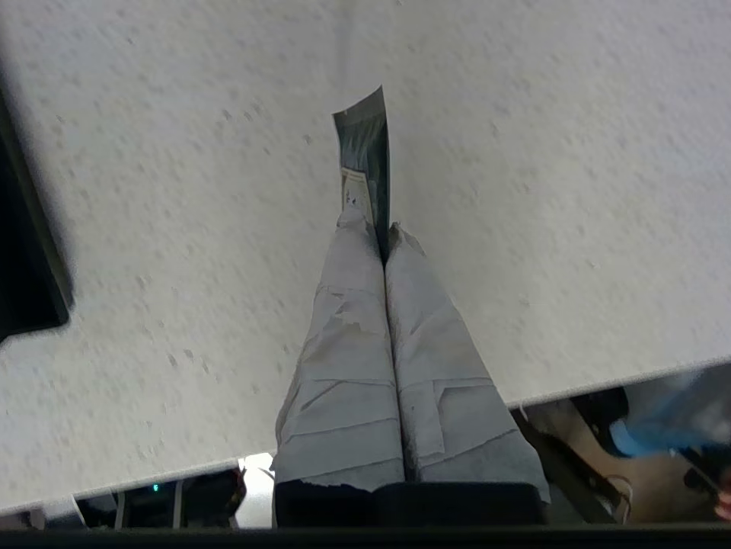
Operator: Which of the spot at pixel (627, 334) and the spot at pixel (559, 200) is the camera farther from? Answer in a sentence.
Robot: Between the spot at pixel (627, 334) and the spot at pixel (559, 200), the one lying at greater depth is the spot at pixel (627, 334).
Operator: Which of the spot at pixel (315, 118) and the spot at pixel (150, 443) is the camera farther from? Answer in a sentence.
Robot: Between the spot at pixel (315, 118) and the spot at pixel (150, 443), the one lying at greater depth is the spot at pixel (150, 443).
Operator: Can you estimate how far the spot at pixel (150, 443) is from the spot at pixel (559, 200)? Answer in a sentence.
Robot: From the spot at pixel (559, 200) to the spot at pixel (150, 443) it is 23.1 cm.
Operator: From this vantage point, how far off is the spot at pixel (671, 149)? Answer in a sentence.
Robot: The camera sees the spot at pixel (671, 149) at a depth of 23.7 cm.
